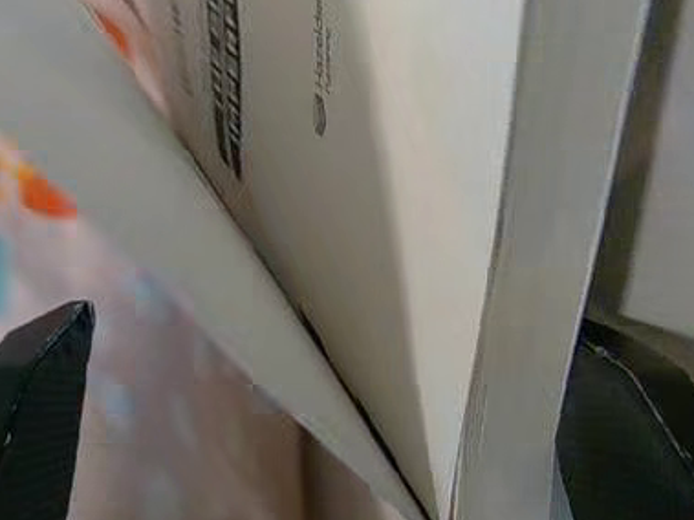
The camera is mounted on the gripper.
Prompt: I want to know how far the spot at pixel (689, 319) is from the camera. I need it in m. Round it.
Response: 0.10

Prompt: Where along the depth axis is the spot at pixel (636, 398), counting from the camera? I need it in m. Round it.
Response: 0.09

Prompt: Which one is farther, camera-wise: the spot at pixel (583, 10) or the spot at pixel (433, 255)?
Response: spot at pixel (433, 255)

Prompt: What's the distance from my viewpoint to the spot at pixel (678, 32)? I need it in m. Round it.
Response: 0.09

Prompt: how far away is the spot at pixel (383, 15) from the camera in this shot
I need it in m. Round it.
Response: 0.08

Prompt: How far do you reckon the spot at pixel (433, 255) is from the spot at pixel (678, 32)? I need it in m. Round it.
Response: 0.04

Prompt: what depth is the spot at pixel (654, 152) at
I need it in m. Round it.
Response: 0.10

